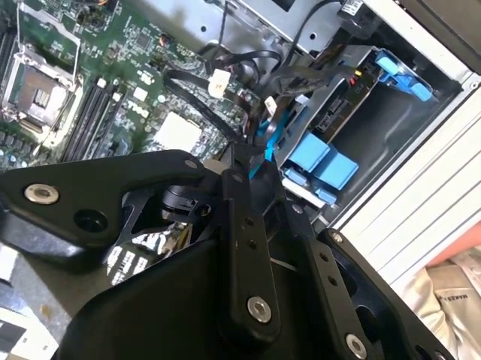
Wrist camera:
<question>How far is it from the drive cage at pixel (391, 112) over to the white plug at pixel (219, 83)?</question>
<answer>0.158 meters</answer>
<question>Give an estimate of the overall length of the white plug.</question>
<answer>0.023 meters</answer>
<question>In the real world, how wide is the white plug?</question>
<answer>0.015 meters</answer>
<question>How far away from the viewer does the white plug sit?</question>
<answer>0.238 meters</answer>
